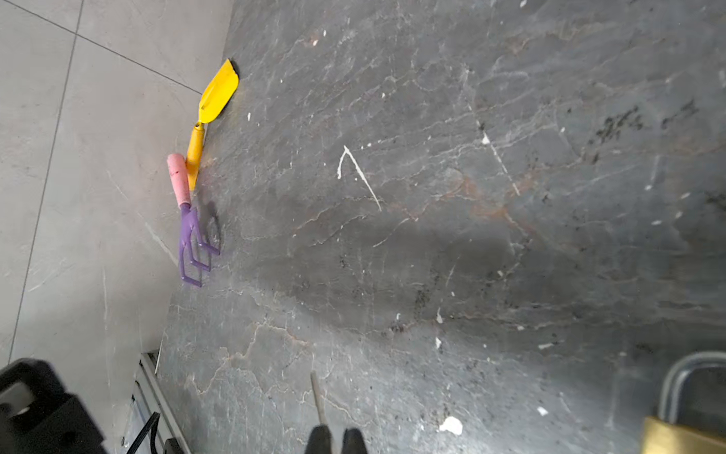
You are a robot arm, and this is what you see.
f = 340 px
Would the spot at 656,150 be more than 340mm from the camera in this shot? No.
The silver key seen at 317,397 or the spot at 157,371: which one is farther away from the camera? The spot at 157,371.
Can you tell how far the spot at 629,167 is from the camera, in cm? ~14.9cm.
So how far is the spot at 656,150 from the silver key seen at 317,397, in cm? ~22.1cm.
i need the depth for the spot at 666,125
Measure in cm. ~14.4cm.
